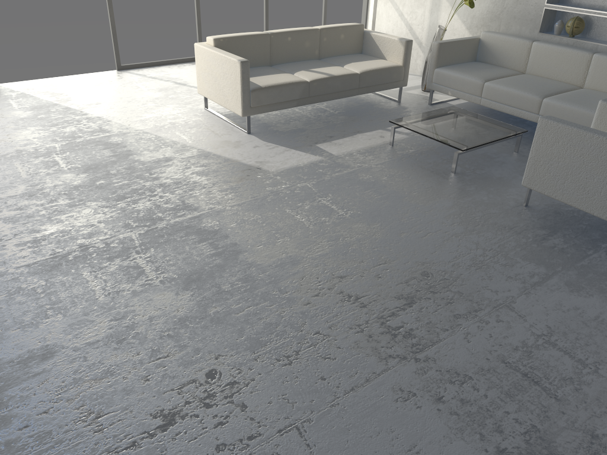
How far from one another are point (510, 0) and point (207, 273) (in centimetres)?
425

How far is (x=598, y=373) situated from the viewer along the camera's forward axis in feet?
6.86

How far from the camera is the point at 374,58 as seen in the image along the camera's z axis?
205 inches

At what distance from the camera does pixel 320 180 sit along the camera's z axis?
3.59 meters

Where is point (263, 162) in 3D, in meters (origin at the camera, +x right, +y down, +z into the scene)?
(-0.29, -0.47, 3.82)

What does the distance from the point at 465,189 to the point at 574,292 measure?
1150mm

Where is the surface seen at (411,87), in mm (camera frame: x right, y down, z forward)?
(1170, -1519, 5718)

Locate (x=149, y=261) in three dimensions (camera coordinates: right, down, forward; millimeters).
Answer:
(-786, 173, 2675)

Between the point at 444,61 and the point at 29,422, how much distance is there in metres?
4.55

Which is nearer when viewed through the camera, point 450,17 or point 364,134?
point 364,134

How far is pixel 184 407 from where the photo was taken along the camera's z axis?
6.17 ft

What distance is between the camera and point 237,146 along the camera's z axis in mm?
4084

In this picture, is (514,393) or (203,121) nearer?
(514,393)

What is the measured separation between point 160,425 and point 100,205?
1.75 metres

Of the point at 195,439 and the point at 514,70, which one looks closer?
the point at 195,439

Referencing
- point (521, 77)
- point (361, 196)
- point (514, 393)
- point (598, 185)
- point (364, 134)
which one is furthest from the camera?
point (521, 77)

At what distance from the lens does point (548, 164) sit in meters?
3.06

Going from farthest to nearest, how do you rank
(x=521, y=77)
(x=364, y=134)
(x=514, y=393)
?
(x=521, y=77)
(x=364, y=134)
(x=514, y=393)

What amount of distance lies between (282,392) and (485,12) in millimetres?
4777

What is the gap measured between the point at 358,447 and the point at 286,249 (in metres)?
1.25

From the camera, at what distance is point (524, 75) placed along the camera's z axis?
4795 mm

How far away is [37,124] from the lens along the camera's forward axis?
436cm

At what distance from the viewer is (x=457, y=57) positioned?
5.11 m
